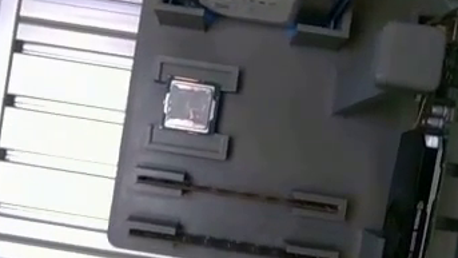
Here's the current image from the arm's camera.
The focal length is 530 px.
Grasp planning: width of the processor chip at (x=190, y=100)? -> roughly 3.4 centimeters
